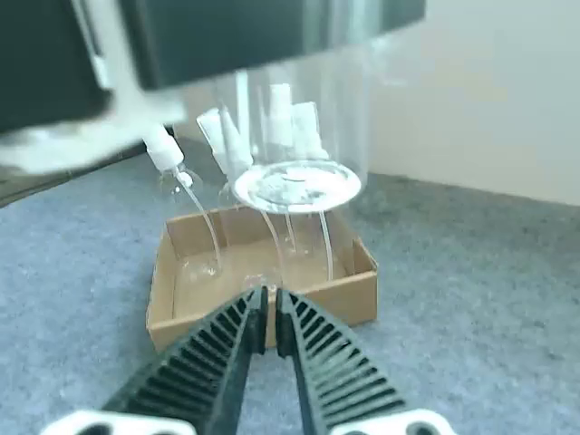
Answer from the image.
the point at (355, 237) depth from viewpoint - 319 mm
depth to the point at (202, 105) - 672 mm
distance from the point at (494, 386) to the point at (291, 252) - 198 mm
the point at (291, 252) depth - 380 mm
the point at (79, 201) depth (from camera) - 550 mm
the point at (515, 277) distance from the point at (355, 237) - 127 mm
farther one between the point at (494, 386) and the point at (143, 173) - The point at (143, 173)
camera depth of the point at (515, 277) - 318 mm
